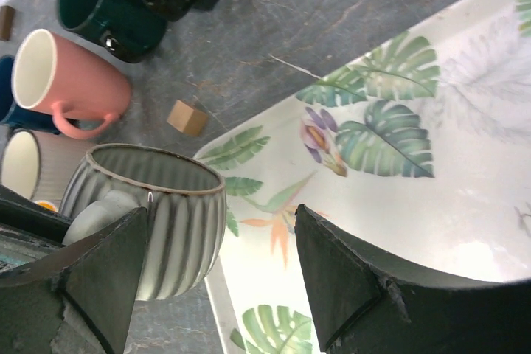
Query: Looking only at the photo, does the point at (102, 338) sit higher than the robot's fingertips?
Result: no
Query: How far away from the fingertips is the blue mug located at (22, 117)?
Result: ~35.5 centimetres
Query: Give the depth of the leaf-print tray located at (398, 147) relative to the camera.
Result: ~22.0 centimetres
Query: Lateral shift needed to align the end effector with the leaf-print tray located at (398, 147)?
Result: right by 12.3 centimetres
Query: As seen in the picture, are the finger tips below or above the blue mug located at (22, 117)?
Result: below
